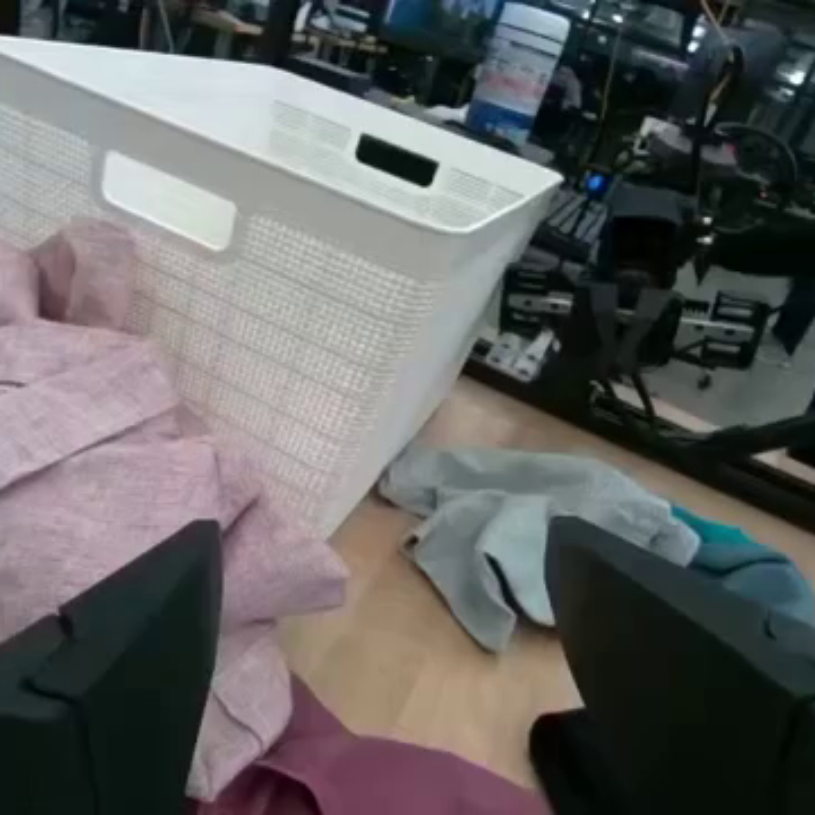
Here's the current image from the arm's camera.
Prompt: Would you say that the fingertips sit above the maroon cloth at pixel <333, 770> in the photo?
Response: Yes.

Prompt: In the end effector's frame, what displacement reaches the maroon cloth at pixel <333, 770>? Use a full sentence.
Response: The end effector reaches the maroon cloth at pixel <333, 770> with its fingertips after moving 0.1 in left, 7.1 in down and 5.2 in forward.

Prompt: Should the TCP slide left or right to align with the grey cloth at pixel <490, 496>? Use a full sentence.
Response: From the hand's current position, the grey cloth at pixel <490, 496> is to the right.

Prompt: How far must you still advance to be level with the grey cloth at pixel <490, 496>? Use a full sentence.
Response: The approach-axis offset between the TCP and the grey cloth at pixel <490, 496> is 13.7 in.

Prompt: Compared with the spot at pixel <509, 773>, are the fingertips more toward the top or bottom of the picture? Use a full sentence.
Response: The fingertips are closer to the top edge than the spot at pixel <509, 773>.

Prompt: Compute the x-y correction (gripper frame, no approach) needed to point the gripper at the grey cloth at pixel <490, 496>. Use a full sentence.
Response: To line the gripper up with the grey cloth at pixel <490, 496> in its own frame, it should move 4.3 in right and 6.5 in down.

